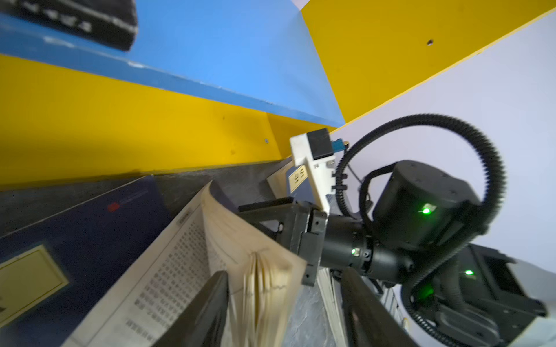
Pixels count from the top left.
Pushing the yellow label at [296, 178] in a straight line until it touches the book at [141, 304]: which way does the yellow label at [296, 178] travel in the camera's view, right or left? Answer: Left.
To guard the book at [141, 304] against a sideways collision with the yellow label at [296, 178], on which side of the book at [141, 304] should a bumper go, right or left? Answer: Right.
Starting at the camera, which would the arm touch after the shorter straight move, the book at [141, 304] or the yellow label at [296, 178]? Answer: The book.
